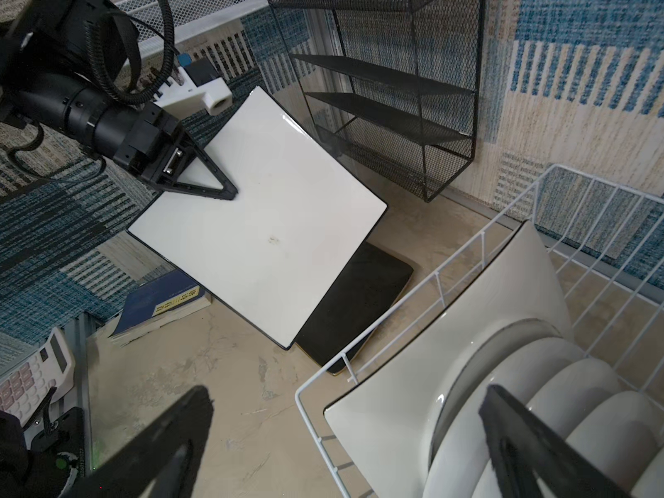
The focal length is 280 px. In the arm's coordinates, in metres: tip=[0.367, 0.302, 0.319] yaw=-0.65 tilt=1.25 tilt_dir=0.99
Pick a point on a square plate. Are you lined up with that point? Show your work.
Square plate: at (401, 388)
Spot straight below the gripper: (384, 469)
Offset right in the image ≈ 0.019 m
Offset up in the image ≈ 0.035 m
Image right, in the arm's axes = (cos(yaw), sin(yaw)) = (cos(-0.65), sin(-0.65)) = (0.796, -0.605)
Image up, in the arm's axes = (-sin(yaw), cos(yaw)) = (0.605, 0.796)
Move = offset right × image right + offset up × image up = 0.019 × (0.796, -0.605) + 0.035 × (0.605, 0.796) = (0.036, 0.016) m
New position = tip + move = (0.367, 0.302) + (0.036, 0.016) = (0.403, 0.318) m
Distance to move = √(0.036² + 0.016²) = 0.039 m
Lined up (within 0.02 m)? 0.039 ≥ 0.02, so no
